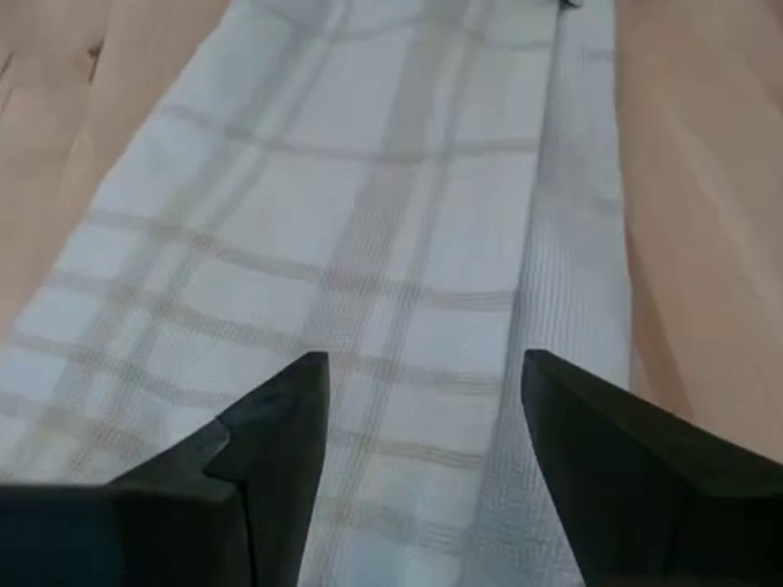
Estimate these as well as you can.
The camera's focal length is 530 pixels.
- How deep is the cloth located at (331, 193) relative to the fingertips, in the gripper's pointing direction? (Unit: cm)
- 11.5 cm
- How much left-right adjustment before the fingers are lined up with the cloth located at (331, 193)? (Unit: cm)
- 2.8 cm to the left
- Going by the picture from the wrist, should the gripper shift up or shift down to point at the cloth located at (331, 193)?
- up
